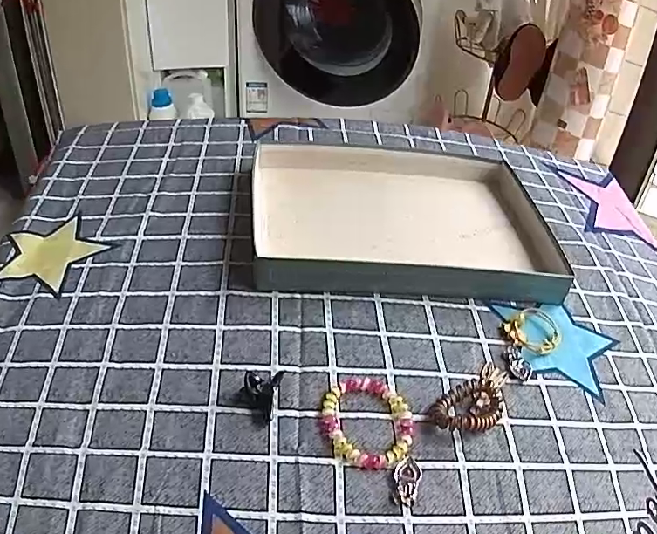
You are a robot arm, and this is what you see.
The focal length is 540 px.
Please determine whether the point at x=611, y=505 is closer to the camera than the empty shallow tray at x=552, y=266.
Yes
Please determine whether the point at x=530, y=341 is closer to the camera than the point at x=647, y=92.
Yes
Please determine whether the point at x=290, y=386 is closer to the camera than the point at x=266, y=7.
Yes
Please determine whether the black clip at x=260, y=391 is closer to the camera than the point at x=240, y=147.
Yes
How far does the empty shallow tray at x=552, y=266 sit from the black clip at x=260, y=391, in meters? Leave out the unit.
0.317
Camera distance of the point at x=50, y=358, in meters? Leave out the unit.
0.373
